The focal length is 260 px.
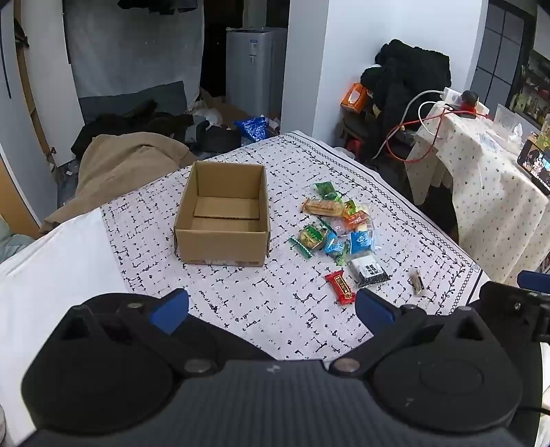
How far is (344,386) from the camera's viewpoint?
50 mm

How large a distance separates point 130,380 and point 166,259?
0.428 meters

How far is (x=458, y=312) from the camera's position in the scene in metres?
0.076

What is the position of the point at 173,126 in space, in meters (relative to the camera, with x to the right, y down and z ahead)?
(-0.621, -0.640, 1.425)

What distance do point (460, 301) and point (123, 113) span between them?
2.021 metres

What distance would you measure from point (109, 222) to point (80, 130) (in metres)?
1.393

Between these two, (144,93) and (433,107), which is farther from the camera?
(144,93)

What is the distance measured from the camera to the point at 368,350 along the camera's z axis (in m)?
0.065

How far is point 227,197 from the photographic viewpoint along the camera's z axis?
0.563 metres

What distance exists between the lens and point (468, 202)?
0.432m

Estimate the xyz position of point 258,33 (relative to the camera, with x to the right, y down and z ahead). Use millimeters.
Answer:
(-80, -1109, 1141)

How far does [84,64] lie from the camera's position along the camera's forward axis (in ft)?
3.556

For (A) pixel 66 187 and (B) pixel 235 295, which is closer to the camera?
(B) pixel 235 295

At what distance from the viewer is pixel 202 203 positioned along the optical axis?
0.544m

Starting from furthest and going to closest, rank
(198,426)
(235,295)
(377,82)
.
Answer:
(377,82)
(235,295)
(198,426)

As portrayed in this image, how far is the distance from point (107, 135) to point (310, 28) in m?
1.008

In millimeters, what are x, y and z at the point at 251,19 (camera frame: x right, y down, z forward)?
(-170, -1703, 1553)

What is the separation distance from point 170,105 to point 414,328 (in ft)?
6.754

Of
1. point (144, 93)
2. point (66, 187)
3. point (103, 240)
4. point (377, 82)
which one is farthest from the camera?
point (144, 93)

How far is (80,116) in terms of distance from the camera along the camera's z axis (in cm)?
123.4

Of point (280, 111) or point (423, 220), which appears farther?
point (280, 111)

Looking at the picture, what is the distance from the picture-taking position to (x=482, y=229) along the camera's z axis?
1.614 feet

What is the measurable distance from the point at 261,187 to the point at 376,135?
65.1 cm
